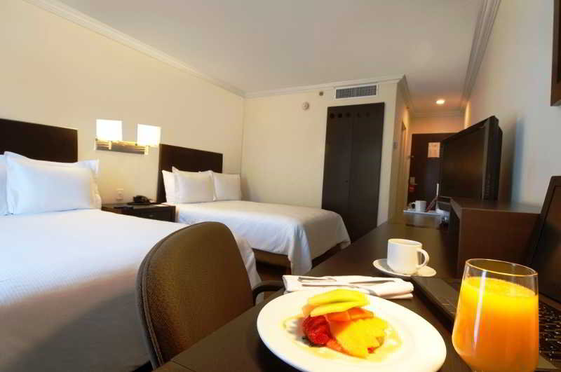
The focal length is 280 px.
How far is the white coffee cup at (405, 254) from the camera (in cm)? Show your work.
Edge pixels: (386, 257), (429, 257)
True size across the view ≈ 10.7 cm
Size in the image = 429 − 386 = 43 px
Distance from the camera = focal length × true size / size in the image = 280 × 10.7 / 43 = 69.7 cm
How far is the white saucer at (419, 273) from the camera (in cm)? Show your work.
Edge pixels: (372, 263), (436, 274)
True size across the view ≈ 16.8 cm
Size in the image = √((436 − 372)² + (274 − 263)²) = 65 px
Distance from the camera = focal length × true size / size in the image = 280 × 16.8 / 65 = 72.4 cm
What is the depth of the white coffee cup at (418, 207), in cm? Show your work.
Edge pixels: (410, 206), (426, 206)
True size across the view ≈ 12.6 cm
Size in the image = 426 − 410 = 16 px
Distance from the camera = focal length × true size / size in the image = 280 × 12.6 / 16 = 220.5 cm
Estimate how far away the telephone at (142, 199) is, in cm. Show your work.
Edge pixels: (132, 199), (150, 199)
True size across the view ≈ 21.4 cm
Size in the image = 150 − 132 = 18 px
Distance from the camera = focal length × true size / size in the image = 280 × 21.4 / 18 = 332.9 cm
